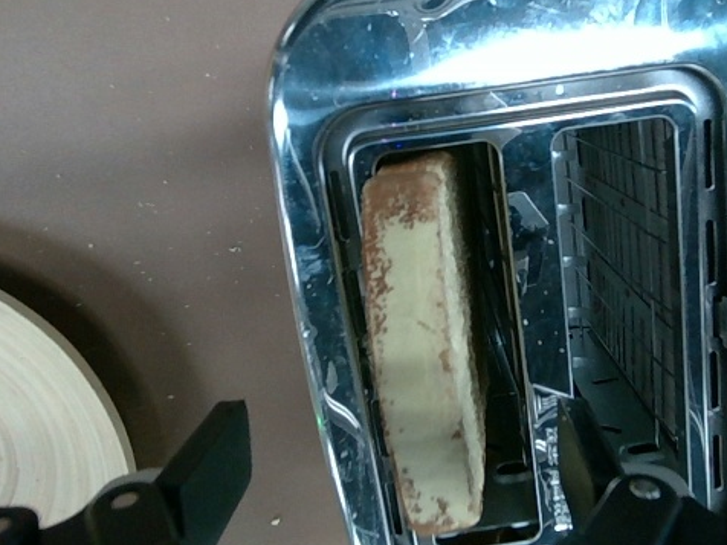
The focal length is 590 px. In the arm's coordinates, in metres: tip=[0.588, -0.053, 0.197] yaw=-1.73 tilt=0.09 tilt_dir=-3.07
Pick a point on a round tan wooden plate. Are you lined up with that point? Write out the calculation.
Round tan wooden plate: at (38, 441)
Spot straight below the gripper: (403, 415)
Offset right in the picture ≈ -0.235 m
Offset up in the picture ≈ -0.127 m
Picture right, in the arm's axes = (cos(yaw), sin(yaw)) = (cos(-1.73), sin(-1.73)) = (-0.159, -0.987)
Picture up, in the arm's axes = (-sin(yaw), cos(yaw)) = (0.987, -0.159)
Move = offset right * picture right + offset up * picture up = -0.235 * (-0.159, -0.987) + (-0.127) * (0.987, -0.159) = (-0.088, 0.252) m
Goal = tip + move = (0.588, -0.053) + (-0.088, 0.252) = (0.500, 0.199) m
Distance to move = sqrt((-0.088)^2 + 0.252^2) = 0.267 m
Lined up (within 0.02 m)? 0.267 >= 0.02, so no
